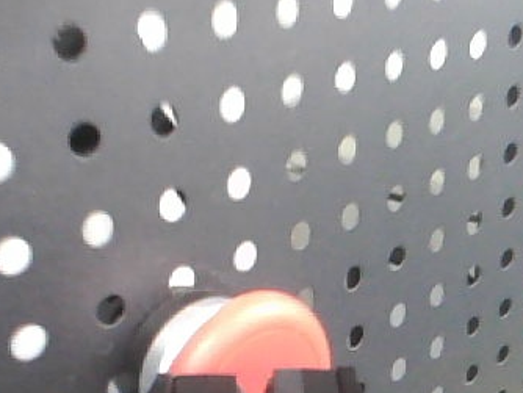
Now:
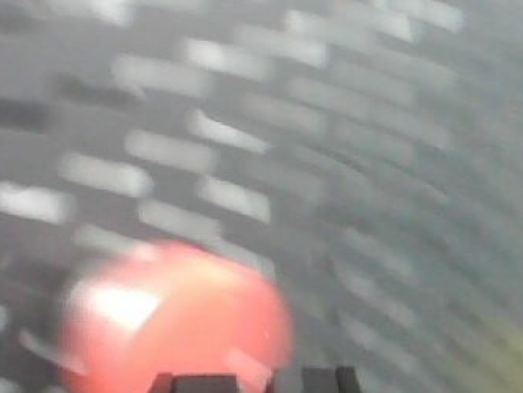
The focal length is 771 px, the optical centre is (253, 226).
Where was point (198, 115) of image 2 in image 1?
[279, 146]
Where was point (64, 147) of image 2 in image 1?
[140, 174]
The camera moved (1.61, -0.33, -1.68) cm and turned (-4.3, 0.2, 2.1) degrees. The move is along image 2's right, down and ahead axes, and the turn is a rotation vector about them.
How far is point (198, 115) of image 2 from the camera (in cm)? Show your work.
In image 1: (279, 146)
Lens distortion: small
Corrected for the turn = (279, 146) rotated by (4.3, -0.2, -2.1) degrees = (273, 86)
Disparity in x = 273 - 198 = 75 px
Pixels from centre = 273 - 253 = 20 px
Depth = (focal length * move right - pixels from centre * move ahead) / disparity = (771 * 1.61 - 20 * (-1.68)) / 75 = (1241.31 - (-33.6)) / 75 = 1274.91 / 75 = 17.0 cm
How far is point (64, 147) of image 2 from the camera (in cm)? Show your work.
In image 1: (140, 174)
Lens distortion: small
Corrected for the turn = (140, 174) rotated by (4.3, -0.2, -2.1) degrees = (133, 120)
Disparity in x = 133 - 64 = 69 px
Pixels from centre = 133 - 253 = -120 px
Depth = (focal length * move right - pixels from centre * move ahead) / disparity = (771 * 1.61 - (-120) * (-1.68)) / 69 = (1241.31 - 201.6) / 69 = 1039.71 / 69 = 15.1 cm
